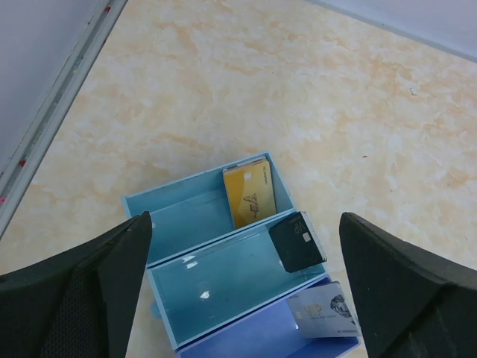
Which of the gold card at pixel column 247, row 177 and the blue box at pixel column 187, row 205 has the smaller distance to the fingertips? Tell me briefly.
The nearer one: the gold card.
